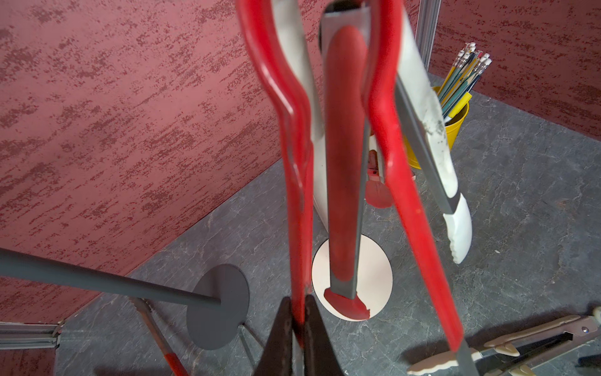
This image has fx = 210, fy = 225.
**How far to the side of the end effector does the yellow cup lie? Answer in cm. Roughly is fine. Count right as positive.**
25

**What distance separates the yellow cup from the camera? Answer in cm. Roughly is fine.**
34

**From the hand camera, give the yellow cup's vertical offset from the gripper centerline. Answer in cm. Roughly is fine. Use signs: + is down.**
-1

